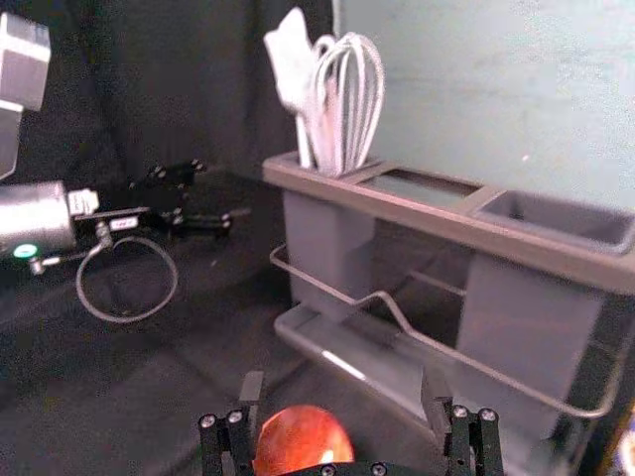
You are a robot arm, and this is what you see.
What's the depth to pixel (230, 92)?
around 80.1 cm
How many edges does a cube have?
Twelve edges
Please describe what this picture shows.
The picture shows a grey utensil rack holding white kitchen utensils on a dark cloth, with a rounded red object between two black gripper fingers in the foreground and part of another robotic arm at the left.
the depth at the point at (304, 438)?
around 23.4 cm
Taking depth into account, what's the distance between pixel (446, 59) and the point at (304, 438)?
around 69.9 cm
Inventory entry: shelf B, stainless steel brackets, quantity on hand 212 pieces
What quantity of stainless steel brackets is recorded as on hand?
212 pieces
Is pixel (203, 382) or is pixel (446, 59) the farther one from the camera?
pixel (446, 59)
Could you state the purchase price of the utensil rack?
The photo cannot show its price.
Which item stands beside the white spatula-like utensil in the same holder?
A white whisk
